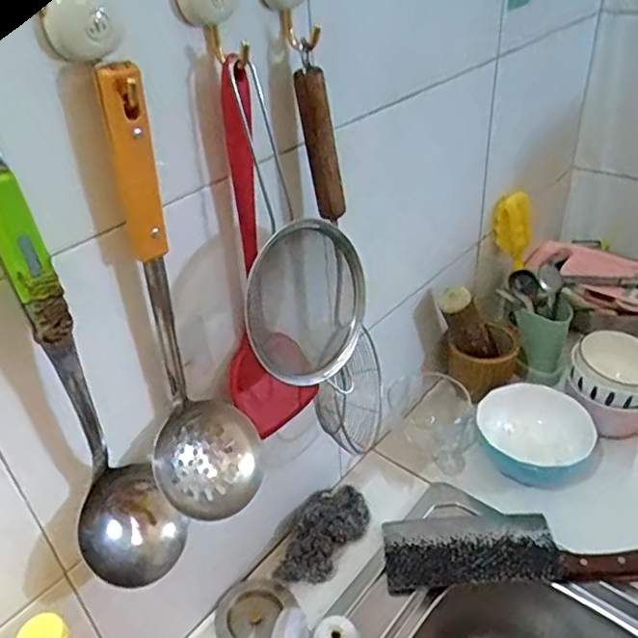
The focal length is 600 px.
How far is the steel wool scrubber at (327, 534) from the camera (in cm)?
70.2
